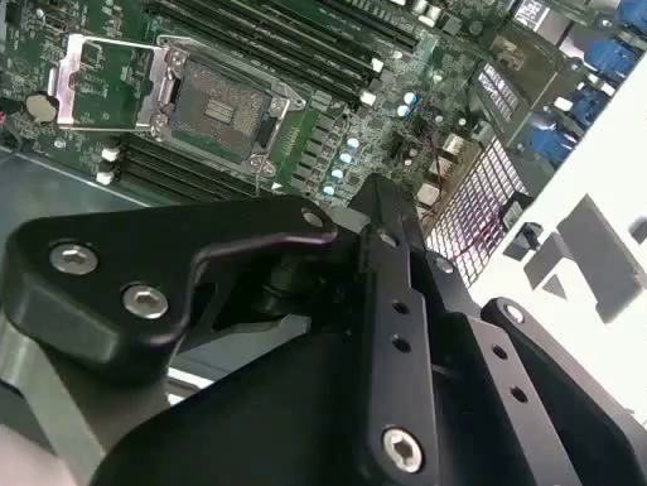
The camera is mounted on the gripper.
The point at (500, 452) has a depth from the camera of 7 cm.
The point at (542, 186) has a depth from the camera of 20 cm.
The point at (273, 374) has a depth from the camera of 8 cm.
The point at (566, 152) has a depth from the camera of 21 cm.
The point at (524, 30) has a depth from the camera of 27 cm.
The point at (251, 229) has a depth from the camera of 10 cm.
